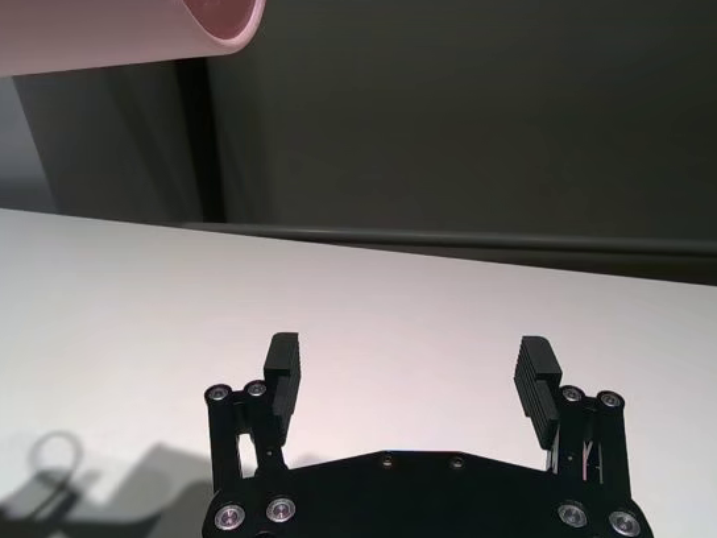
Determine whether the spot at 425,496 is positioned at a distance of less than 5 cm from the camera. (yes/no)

no

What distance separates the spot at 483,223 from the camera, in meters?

0.950 m

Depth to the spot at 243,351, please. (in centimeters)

35.1 cm

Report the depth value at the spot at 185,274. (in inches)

17.5 in

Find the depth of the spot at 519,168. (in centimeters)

88.9 cm

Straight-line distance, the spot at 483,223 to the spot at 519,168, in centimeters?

11.9 cm

